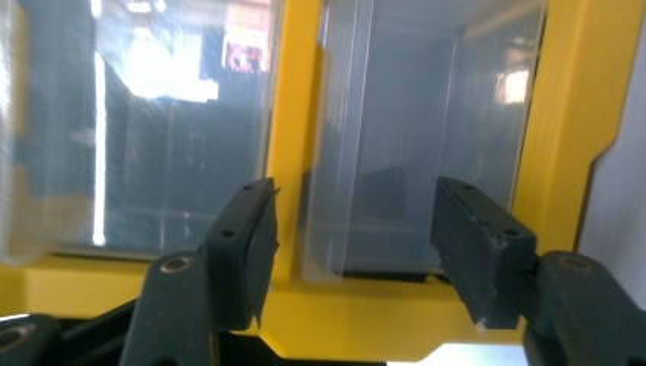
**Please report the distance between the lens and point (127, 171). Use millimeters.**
The range from the camera to point (127, 171) is 96 mm.

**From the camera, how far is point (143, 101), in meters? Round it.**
From where the picture was taken, point (143, 101) is about 0.09 m away.

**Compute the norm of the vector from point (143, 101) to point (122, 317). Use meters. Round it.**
Straight-line distance, point (143, 101) to point (122, 317): 0.06 m.

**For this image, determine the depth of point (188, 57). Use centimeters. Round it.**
Point (188, 57) is at a depth of 11 cm.

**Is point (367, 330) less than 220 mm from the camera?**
Yes

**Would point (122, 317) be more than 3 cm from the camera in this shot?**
Yes

